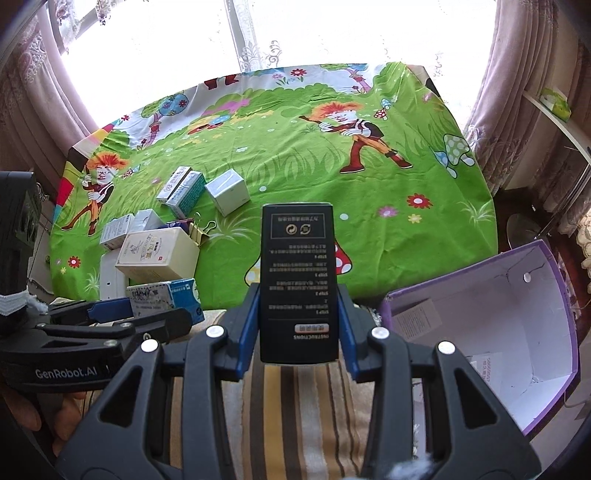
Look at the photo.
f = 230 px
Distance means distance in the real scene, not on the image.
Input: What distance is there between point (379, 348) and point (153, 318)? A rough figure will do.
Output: 5 in
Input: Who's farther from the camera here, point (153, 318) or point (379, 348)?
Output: point (153, 318)
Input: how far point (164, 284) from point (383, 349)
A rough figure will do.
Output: 5 in
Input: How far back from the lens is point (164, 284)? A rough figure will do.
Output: 5 in
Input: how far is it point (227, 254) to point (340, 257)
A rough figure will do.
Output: 5 in
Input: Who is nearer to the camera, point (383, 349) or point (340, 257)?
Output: point (383, 349)
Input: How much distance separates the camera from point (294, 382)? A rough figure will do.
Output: 4 in
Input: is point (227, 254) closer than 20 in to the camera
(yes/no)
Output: yes
